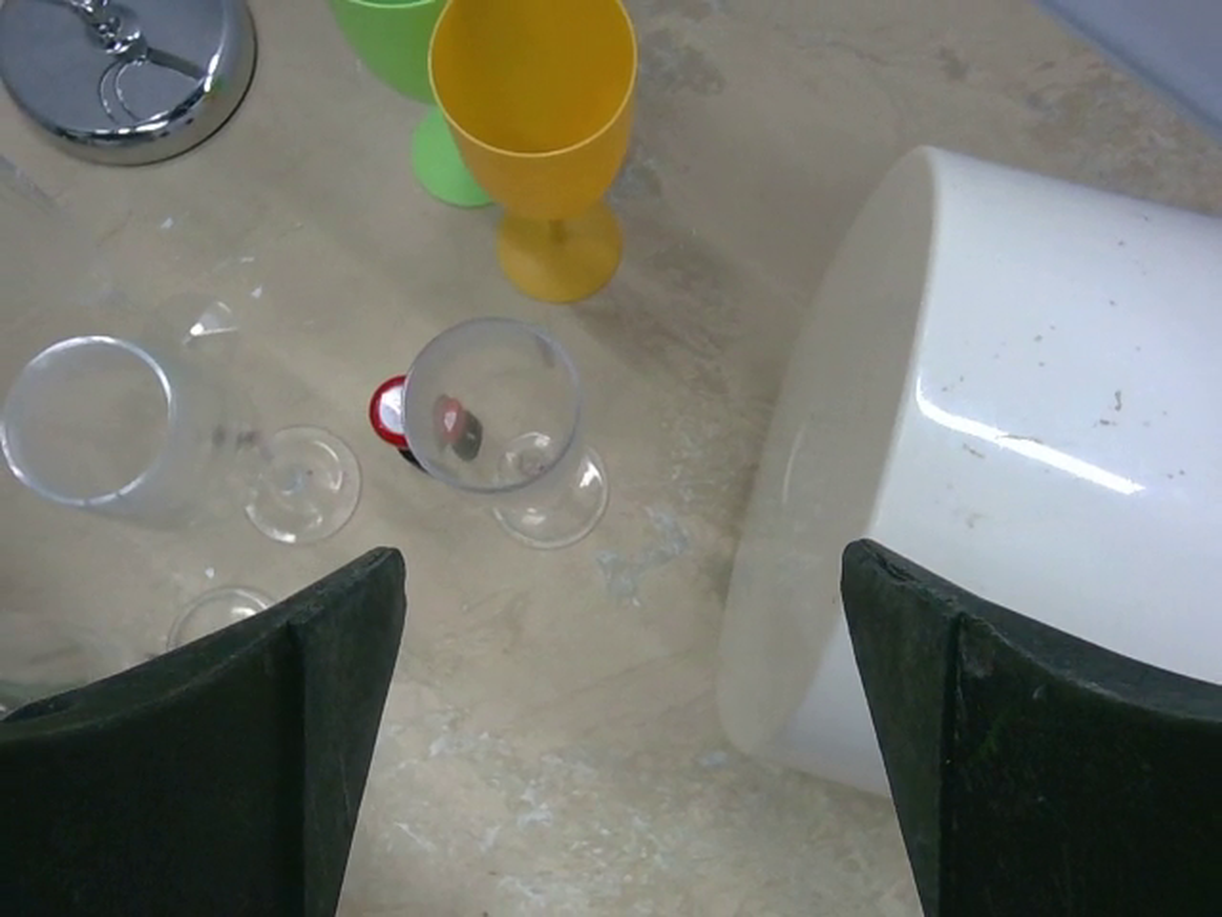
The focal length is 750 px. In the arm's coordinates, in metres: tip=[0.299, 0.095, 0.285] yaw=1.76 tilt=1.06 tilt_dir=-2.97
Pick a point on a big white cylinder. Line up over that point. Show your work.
Big white cylinder: pixel (999, 411)
Going straight down, the gripper lands at: (610, 576)
Error right in the picture: about 0.094 m
Error up in the picture: about 0.035 m
Picture right, in the arm's axes = (cos(yaw), sin(yaw)) = (cos(1.76), sin(1.76)) = (-0.188, 0.982)
Picture up, in the arm's axes = (-sin(yaw), cos(yaw)) = (-0.982, -0.188)
Move = error right * picture right + error up * picture up = 0.094 * (-0.188, 0.982) + 0.035 * (-0.982, -0.188) = (-0.052, 0.086) m
Target = tip + move = (0.299, 0.095) + (-0.052, 0.086) = (0.247, 0.181) m
Distance to move = sqrt((-0.052)^2 + 0.086^2) = 0.100 m
Lined up before moving (within 0.02 m)? 0.100 >= 0.02, so no
